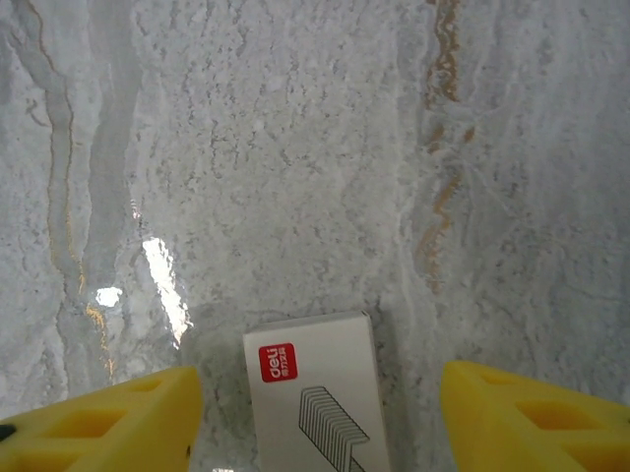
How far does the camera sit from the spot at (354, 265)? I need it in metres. Looks like 0.107 metres.
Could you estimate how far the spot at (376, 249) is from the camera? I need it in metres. Maybe 0.107 metres.
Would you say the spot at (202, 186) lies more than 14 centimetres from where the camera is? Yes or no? no
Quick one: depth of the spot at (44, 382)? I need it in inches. Looks like 4.2 inches.
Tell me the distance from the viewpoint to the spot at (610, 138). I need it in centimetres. I'd say 10.7 centimetres.
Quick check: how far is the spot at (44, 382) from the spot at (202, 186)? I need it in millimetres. My estimate is 71 millimetres.
